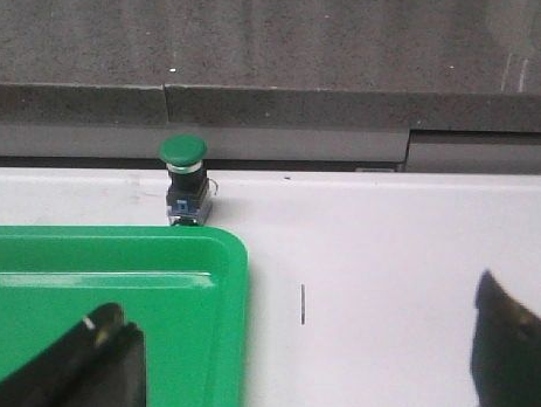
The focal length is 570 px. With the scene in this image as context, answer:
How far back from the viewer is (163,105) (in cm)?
51.3

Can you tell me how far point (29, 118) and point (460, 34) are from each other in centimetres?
43.1

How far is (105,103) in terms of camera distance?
0.514 meters

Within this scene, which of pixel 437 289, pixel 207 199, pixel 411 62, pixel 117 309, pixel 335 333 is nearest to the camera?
pixel 117 309

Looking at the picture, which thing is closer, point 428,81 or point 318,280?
point 318,280

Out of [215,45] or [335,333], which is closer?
[335,333]

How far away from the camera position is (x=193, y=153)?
45.9 cm

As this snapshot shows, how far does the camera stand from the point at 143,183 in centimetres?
55.4

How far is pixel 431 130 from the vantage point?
1.755ft

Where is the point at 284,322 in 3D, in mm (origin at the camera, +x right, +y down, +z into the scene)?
(10, 86, 423)

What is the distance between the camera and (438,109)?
0.505 metres

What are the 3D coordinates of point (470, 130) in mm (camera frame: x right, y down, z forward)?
(182, -67, 518)

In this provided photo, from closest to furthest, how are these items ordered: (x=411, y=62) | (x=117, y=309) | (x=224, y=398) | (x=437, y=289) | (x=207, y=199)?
(x=117, y=309), (x=224, y=398), (x=437, y=289), (x=207, y=199), (x=411, y=62)

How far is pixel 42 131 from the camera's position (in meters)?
0.552

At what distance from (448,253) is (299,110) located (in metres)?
0.178

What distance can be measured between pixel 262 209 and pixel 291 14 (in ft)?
0.786

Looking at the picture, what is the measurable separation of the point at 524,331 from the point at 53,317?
39.3 centimetres

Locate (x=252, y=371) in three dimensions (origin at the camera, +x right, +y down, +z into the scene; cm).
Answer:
(-1.2, 11.2, 39.3)

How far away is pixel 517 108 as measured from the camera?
1.644 ft

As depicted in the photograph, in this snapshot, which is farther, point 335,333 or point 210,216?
point 210,216

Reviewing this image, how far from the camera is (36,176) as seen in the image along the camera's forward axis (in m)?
0.561

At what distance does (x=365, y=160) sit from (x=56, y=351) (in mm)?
494

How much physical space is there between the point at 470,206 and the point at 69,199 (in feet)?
1.201
